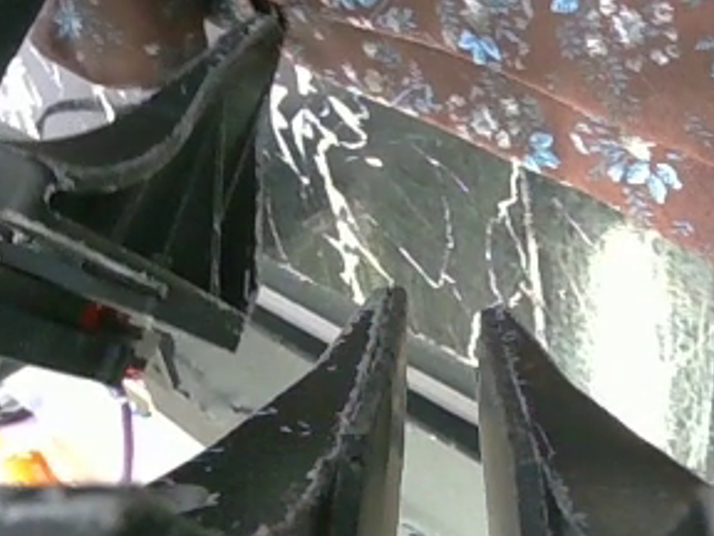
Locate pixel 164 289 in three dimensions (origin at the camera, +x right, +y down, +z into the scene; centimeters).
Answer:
(-3.9, 0.4, 20.3)

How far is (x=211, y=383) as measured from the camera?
483 mm

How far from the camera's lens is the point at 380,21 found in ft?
0.779

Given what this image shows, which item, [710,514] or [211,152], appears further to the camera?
[211,152]

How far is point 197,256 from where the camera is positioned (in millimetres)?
230

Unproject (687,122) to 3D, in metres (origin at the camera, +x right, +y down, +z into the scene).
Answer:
(0.063, -0.027, 0.178)

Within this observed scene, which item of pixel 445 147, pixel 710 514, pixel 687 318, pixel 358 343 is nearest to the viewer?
pixel 710 514

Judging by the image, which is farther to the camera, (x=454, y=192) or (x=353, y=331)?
(x=454, y=192)

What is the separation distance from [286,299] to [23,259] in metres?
0.190

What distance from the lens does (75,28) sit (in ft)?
0.890

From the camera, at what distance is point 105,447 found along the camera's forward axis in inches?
28.93

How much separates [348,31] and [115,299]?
96mm

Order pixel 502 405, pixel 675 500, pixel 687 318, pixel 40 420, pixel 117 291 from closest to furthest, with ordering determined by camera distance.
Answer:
pixel 675 500, pixel 502 405, pixel 117 291, pixel 687 318, pixel 40 420

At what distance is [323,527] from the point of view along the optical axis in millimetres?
69

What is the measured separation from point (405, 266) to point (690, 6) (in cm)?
15.4

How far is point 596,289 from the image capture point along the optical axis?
9.58 inches

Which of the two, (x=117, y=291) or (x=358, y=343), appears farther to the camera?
(x=117, y=291)

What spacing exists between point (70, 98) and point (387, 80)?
0.239 m

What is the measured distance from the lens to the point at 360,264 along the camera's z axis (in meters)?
0.327

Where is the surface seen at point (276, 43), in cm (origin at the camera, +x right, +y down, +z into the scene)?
(-2.1, -5.9, 25.4)

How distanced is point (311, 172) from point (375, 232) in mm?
31

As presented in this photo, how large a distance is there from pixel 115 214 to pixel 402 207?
0.115 metres

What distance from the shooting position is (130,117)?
20.8cm
